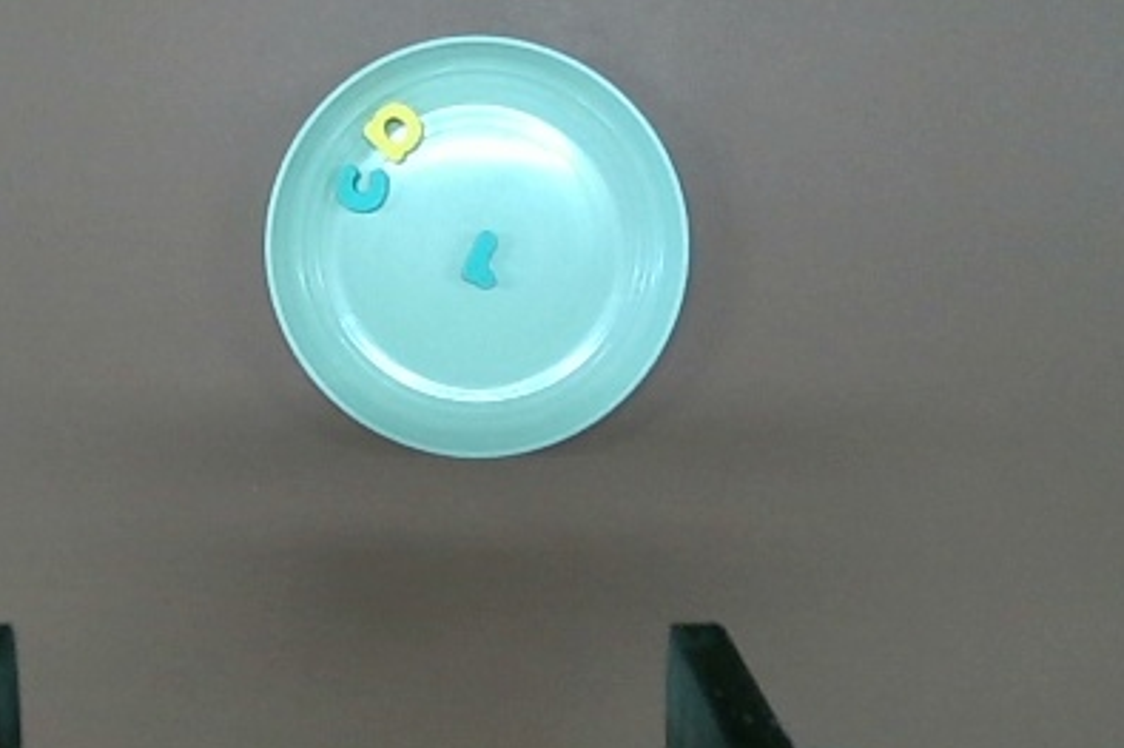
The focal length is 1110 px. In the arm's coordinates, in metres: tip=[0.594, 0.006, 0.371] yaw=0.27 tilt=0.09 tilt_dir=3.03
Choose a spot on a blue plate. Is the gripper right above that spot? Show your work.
Blue plate: at (479, 311)
Where the gripper would land: (464, 318)
Gap right in the image: about 0.007 m
Gap up in the image: about 0.003 m
Image right, in the arm's axes = (cos(yaw), sin(yaw)) = (cos(0.27), sin(0.27)) = (0.964, 0.267)
Image up, in the arm's axes = (-sin(yaw), cos(yaw)) = (-0.267, 0.964)
Move = gap right * image right + gap up * image up = 0.007 * (0.964, 0.267) + 0.003 * (-0.267, 0.964) = (0.006, 0.005) m
Goal = tip + move = (0.594, 0.006) + (0.006, 0.005) = (0.600, 0.011) m
Length of the move = sqrt(0.006^2 + 0.005^2) = 0.008 m
Lined up (within 0.02 m)? 0.008 < 0.02, so yes
